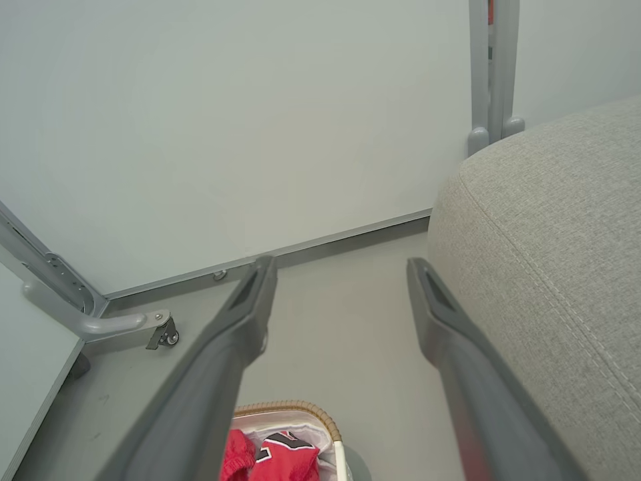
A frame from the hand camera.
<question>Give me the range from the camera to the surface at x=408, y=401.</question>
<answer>50.5 centimeters</answer>
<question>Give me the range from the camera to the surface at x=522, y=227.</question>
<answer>26.8 centimeters</answer>
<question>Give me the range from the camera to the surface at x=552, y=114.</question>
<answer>60.4 centimeters</answer>
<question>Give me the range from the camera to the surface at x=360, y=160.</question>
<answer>64.6 centimeters</answer>
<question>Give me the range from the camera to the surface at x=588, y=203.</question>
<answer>24.4 centimeters</answer>
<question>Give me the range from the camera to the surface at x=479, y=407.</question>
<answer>6.2 centimeters</answer>
